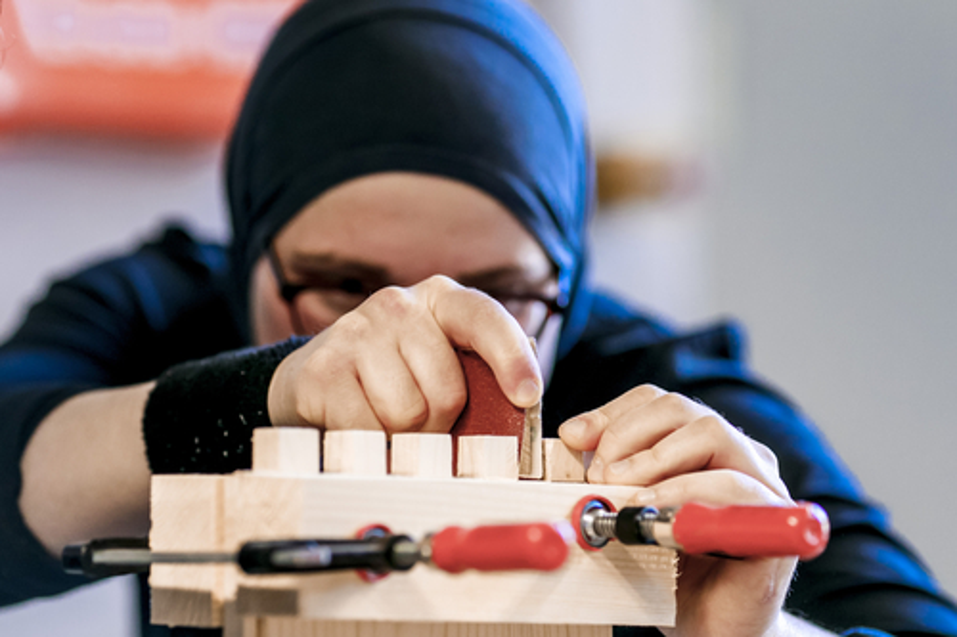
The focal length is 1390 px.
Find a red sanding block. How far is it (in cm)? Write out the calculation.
Position in the image: (498, 416)
Opposite edges: (458, 351), (540, 477)
Size in the image = sqrt((540 - 458)^2 + (477 - 351)^2) = 150 px
Real size: about 5.7 cm
Depth = focal length * real size / size in the image = 1390 * 5.7 / 150 = 52.8 cm
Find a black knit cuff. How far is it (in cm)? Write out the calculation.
Position in the image: (211, 410)
Opposite edges: (150, 465), (299, 337)
Size in the image = sqrt((299 - 150)^2 + (465 - 337)^2) = 196 px
Real size: about 7.8 cm
Depth = focal length * real size / size in the image = 1390 * 7.8 / 196 = 55.3 cm
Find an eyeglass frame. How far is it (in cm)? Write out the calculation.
Position in the image: (297, 289)
Opposite edges: (274, 278), (565, 308)
Size in the image = sqrt((565 - 274)^2 + (308 - 278)^2) = 293 px
Real size: about 15.6 cm
Depth = focal length * real size / size in the image = 1390 * 15.6 / 293 = 74.0 cm
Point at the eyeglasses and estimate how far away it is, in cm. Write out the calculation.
Position in the image: (355, 291)
Opposite edges: (282, 295), (561, 310)
Size in the image = sqrt((561 - 282)^2 + (310 - 295)^2) = 279 px
Real size: about 14.4 cm
Depth = focal length * real size / size in the image = 1390 * 14.4 / 279 = 71.7 cm
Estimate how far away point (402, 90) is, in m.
0.801
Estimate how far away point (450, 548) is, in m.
0.447
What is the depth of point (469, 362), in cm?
53.4
